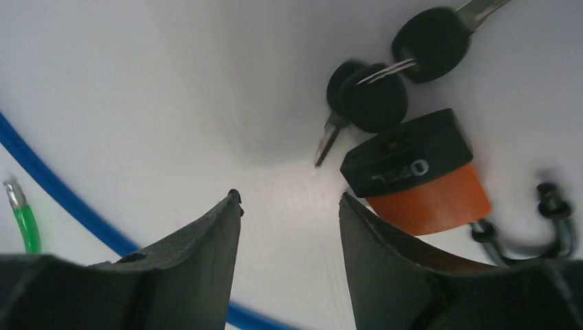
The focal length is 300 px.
A string stretched from the orange key fob located at (408,170) to the small key located at (365,92) would measure 32 millimetres.
For the orange key fob located at (408,170), the width is 41 millimetres.
